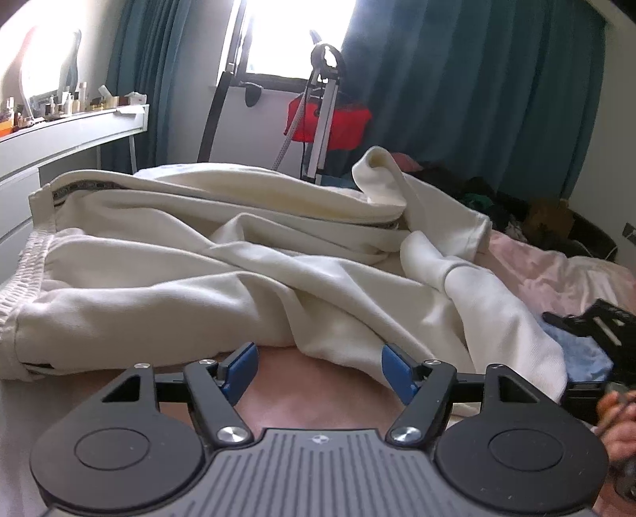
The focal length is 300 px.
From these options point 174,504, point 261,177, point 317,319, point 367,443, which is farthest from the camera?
point 261,177

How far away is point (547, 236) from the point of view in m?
1.207

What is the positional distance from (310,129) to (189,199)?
2.961 ft

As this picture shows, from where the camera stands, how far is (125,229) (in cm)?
29.3

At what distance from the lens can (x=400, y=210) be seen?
0.421 m

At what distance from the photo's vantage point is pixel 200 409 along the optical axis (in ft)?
0.227

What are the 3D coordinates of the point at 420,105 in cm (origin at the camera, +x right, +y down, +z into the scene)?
(53.1, -91.4, 134.2)

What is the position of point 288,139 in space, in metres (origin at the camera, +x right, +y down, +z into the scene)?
(-0.128, -0.538, 1.076)

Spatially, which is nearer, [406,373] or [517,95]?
[406,373]

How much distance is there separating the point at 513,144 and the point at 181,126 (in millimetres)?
1995

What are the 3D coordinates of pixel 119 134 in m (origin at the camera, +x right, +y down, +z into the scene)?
(-1.011, -0.714, 1.114)

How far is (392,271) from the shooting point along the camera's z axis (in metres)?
0.394

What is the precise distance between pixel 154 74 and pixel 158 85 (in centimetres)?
9.1

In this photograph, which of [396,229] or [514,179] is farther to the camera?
[514,179]

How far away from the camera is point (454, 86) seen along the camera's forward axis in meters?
1.258

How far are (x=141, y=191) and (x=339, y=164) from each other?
1261 mm

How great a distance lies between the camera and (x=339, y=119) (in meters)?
1.101

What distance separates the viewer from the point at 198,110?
1.469m

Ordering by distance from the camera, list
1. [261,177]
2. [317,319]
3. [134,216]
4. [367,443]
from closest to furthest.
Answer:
[367,443] → [317,319] → [134,216] → [261,177]

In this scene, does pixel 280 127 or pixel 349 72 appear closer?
pixel 349 72

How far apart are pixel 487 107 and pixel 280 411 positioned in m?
1.796

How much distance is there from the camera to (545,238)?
1.201 m

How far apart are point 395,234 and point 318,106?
2.796 feet
